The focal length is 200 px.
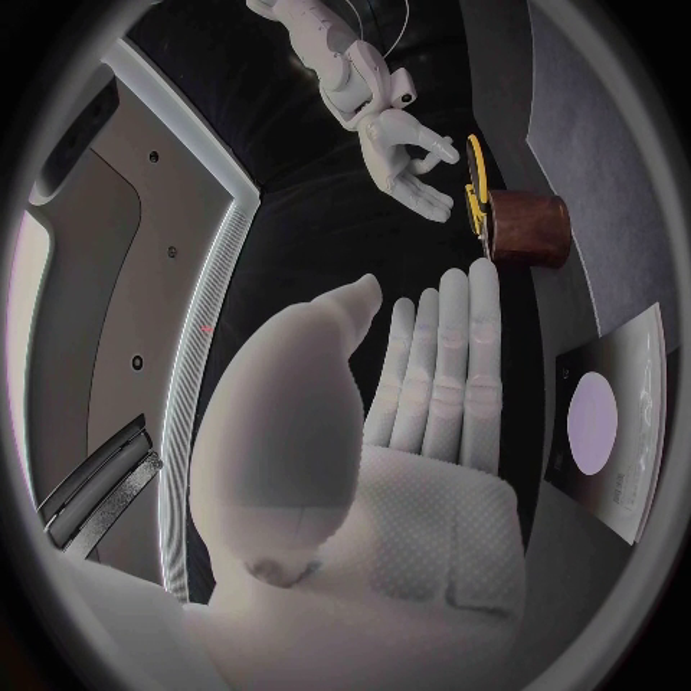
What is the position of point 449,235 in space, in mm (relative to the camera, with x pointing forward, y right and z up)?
(670, 409, 352)

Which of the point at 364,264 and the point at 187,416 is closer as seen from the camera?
the point at 364,264

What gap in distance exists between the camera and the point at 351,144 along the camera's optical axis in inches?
40.85

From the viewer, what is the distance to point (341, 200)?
977 millimetres

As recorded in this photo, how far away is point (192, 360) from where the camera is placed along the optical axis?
1.087 metres

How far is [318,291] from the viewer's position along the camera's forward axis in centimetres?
87.3

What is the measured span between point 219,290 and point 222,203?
534mm

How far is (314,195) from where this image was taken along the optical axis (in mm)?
1107

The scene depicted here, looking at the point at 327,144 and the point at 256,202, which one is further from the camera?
the point at 256,202

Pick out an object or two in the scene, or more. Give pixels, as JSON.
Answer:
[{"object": "packet", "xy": [615, 423]}]

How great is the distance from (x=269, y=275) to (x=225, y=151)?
3.022 ft

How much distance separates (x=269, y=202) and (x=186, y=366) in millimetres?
1193

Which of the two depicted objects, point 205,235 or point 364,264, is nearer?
point 364,264

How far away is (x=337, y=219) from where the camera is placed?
0.949m

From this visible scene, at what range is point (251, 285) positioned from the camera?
45.48 inches

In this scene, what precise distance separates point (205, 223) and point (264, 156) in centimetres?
59.0

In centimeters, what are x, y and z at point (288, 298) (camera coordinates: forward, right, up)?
(95.3, -29.8, 19.0)

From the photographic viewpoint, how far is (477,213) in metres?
0.216
